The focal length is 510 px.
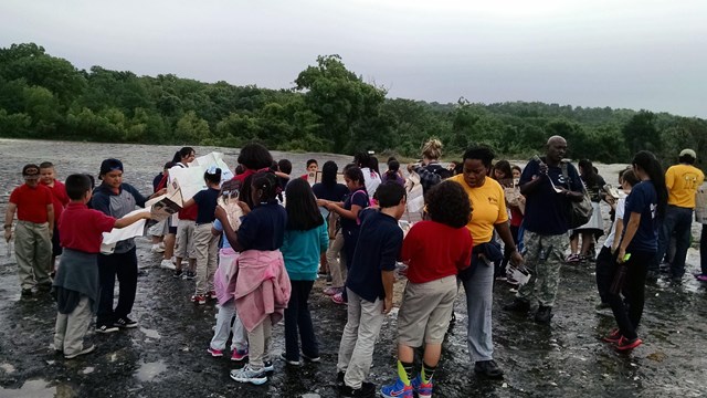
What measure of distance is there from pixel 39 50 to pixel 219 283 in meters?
64.2

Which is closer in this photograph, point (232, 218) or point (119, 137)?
point (232, 218)

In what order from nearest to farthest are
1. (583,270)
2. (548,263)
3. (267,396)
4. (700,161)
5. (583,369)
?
(267,396) → (583,369) → (548,263) → (583,270) → (700,161)

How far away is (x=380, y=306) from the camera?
4031 mm

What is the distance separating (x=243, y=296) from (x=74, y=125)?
44.9 m

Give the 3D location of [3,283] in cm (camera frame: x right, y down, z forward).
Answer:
(-449, 109, 662)

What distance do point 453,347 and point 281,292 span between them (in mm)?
2073

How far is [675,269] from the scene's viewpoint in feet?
27.5

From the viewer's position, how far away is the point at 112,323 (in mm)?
5262

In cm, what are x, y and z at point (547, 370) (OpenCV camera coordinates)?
(183, 162, 486)

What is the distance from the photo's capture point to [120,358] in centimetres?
467

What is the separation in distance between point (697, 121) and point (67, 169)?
44383 millimetres

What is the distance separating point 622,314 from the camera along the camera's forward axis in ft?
17.1

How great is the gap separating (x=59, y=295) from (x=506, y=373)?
161 inches

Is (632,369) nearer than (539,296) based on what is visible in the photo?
Yes

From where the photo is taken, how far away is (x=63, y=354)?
4648 millimetres

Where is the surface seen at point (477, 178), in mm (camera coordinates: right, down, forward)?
(1082, -178, 4480)

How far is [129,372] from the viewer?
4426 mm

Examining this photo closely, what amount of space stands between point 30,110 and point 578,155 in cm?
5030

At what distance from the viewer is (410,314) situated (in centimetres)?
399

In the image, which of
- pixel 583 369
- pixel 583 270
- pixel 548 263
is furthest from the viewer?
pixel 583 270

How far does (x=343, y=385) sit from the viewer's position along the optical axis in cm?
424

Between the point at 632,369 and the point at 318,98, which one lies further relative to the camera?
the point at 318,98
